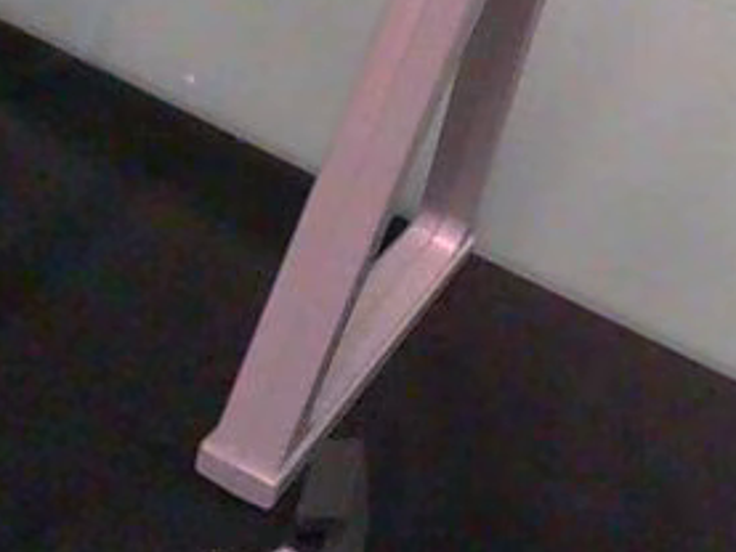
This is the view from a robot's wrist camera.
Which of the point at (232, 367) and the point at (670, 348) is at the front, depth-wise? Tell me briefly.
The point at (232, 367), it seems.
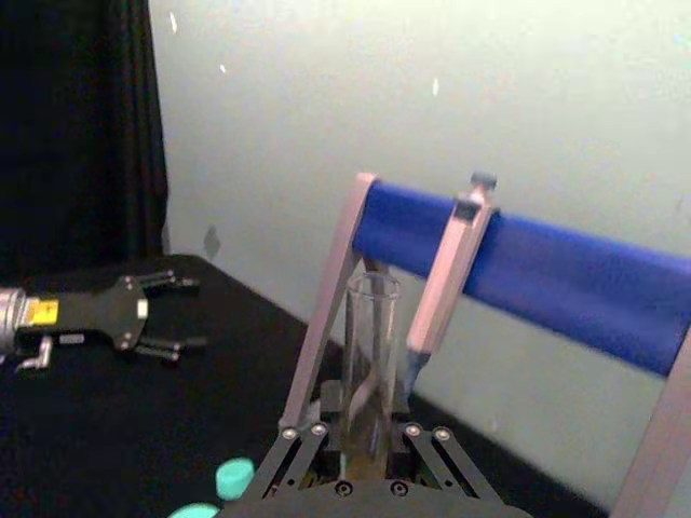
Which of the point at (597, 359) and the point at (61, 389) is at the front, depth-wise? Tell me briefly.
The point at (597, 359), it seems.
